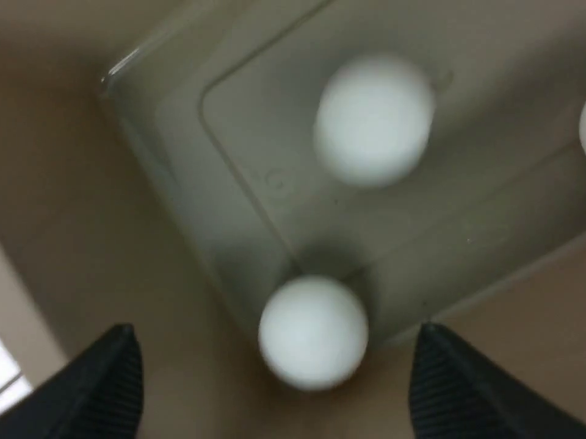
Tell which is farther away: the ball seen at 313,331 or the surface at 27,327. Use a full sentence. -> Comparing how far the ball seen at 313,331 and the surface at 27,327 are from the camera, the farther is the ball seen at 313,331.
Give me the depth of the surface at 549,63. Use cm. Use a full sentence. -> The distance from the camera to the surface at 549,63 is 24.6 cm.
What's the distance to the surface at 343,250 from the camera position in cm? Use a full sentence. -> The surface at 343,250 appears at a camera distance of 25.9 cm.
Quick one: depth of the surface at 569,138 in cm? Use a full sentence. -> The image puts the surface at 569,138 at a depth of 24.7 cm.
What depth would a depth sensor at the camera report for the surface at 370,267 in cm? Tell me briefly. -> The camera depth at the surface at 370,267 is 25.8 cm.
